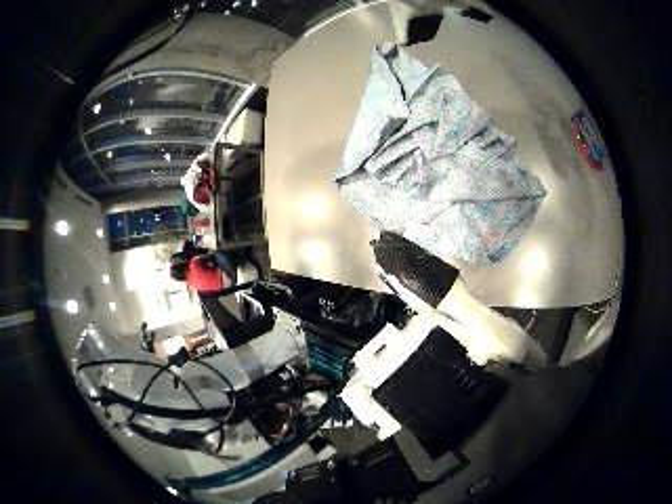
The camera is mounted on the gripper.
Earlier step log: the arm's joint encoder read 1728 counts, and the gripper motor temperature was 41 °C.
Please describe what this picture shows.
A fisheye view shows a crumpled, light blue-grey cloth on a pale tabletop beside a black and white robotic arm, with cables, equipment and people in a large indoor space behind.
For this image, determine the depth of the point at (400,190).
About 24.5 cm from the camera.
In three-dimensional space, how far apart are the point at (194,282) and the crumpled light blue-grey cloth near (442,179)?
Looks like 218.0 cm.
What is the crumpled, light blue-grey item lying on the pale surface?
It is a piece of fabric.
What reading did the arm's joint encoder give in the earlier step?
The joint encoder read 1728 counts.
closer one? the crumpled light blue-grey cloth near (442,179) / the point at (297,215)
The crumpled light blue-grey cloth near (442,179) sits closer.
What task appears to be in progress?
Handling or folding a cloth
